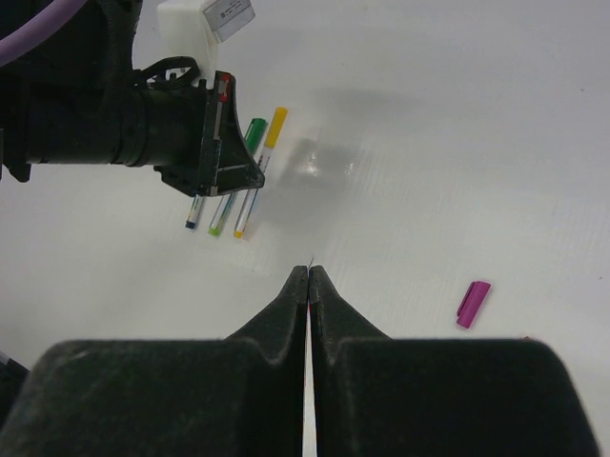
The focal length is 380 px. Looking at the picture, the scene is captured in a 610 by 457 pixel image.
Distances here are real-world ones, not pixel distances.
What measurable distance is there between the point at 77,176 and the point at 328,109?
36.5 cm

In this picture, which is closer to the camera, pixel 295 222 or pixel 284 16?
pixel 295 222

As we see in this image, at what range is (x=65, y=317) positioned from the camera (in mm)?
470

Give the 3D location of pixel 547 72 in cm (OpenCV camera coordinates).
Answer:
(21.4, -14.5, 33.4)

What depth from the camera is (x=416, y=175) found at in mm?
355

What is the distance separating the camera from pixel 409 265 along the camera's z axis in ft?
1.116

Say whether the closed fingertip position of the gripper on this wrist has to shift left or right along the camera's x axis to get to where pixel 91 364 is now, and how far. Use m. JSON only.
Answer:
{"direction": "left", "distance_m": 0.019}

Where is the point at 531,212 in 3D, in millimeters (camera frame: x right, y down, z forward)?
(187, -18, 315)

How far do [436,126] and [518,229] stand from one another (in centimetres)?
12.3

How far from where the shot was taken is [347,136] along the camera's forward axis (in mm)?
388

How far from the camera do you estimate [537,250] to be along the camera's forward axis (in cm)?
30.8

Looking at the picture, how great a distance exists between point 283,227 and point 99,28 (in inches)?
9.42

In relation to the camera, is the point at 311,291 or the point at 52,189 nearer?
the point at 311,291

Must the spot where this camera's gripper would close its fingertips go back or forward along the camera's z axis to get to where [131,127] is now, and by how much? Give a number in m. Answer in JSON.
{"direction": "forward", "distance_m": 0.091}

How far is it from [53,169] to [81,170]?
0.190 feet

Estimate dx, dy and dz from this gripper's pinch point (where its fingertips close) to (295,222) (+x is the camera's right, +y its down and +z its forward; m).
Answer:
(-0.015, -0.027, 0.238)

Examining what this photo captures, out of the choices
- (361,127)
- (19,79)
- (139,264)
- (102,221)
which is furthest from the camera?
(102,221)

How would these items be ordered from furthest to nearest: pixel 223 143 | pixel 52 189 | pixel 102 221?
pixel 52 189 > pixel 102 221 > pixel 223 143

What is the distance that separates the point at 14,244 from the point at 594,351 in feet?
2.281

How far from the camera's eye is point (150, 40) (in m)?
0.520

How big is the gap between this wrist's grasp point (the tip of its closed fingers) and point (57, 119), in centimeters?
17.1

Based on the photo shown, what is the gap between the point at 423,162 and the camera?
1.166ft

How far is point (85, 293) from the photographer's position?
466mm

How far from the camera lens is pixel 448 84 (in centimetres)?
36.3

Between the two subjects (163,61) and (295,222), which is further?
(295,222)

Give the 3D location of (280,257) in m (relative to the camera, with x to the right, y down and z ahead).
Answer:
(-0.031, 0.025, 0.385)

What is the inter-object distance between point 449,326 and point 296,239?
165 millimetres
